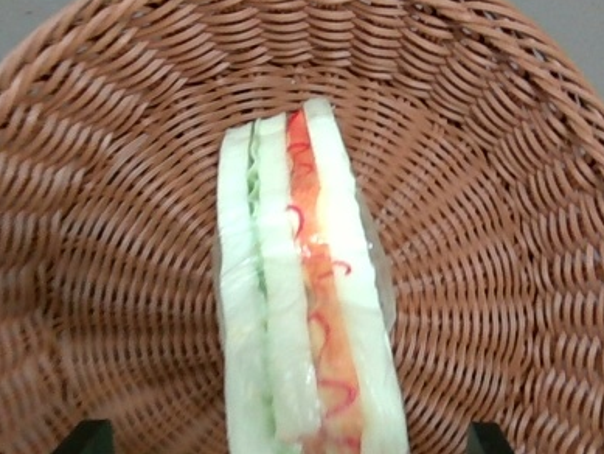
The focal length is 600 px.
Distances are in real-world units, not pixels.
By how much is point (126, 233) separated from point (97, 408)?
7.9 centimetres

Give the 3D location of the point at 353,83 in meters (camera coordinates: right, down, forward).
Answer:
(0.023, -0.064, 0.268)

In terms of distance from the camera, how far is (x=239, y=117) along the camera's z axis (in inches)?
10.49

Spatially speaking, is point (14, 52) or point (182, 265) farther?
point (182, 265)

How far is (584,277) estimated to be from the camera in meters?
0.25

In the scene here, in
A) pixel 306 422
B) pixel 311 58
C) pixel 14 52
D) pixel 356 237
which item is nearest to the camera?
pixel 306 422

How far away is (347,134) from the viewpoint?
0.872ft

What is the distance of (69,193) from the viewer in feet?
0.88

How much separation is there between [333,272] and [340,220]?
0.73 inches

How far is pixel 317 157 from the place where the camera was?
0.20 metres

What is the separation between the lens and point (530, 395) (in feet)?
0.88

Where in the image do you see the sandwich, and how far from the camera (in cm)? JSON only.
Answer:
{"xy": [305, 310], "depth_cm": 17.8}

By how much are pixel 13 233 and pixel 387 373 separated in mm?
169

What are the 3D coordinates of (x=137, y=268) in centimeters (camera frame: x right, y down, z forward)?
(-7.2, 1.8, 27.1)

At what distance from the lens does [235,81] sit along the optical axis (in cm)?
26.7

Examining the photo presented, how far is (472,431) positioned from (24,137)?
195mm

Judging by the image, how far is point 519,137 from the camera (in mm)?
250

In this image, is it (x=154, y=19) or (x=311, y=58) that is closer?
(x=154, y=19)
